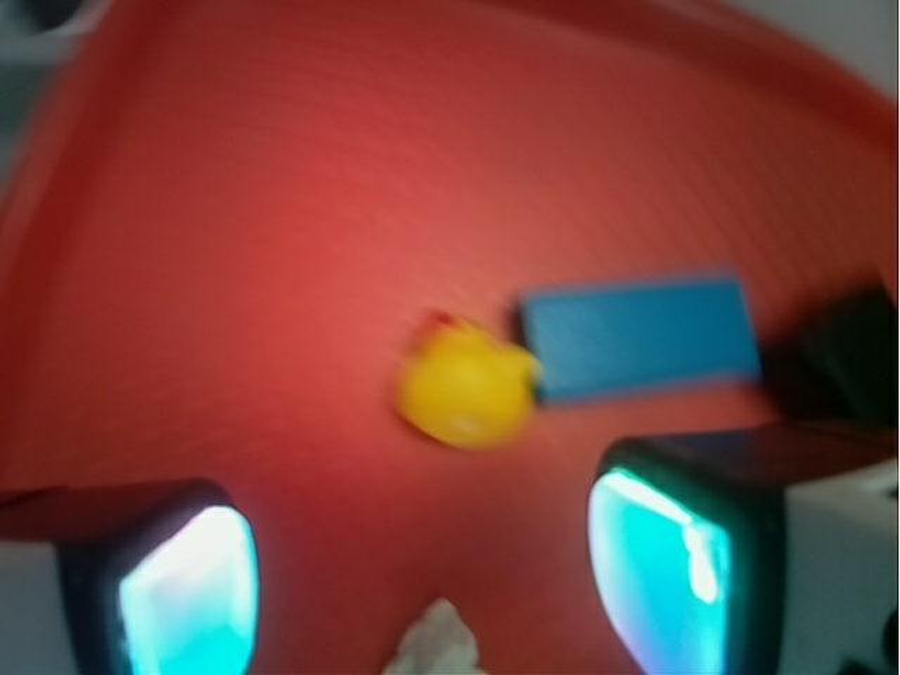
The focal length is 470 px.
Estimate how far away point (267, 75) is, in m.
0.142
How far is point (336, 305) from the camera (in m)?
0.134
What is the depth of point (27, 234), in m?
0.123
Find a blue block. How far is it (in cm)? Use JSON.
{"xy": [605, 341], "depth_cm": 12.5}
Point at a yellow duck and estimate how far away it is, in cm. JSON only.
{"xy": [467, 386], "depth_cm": 12.1}
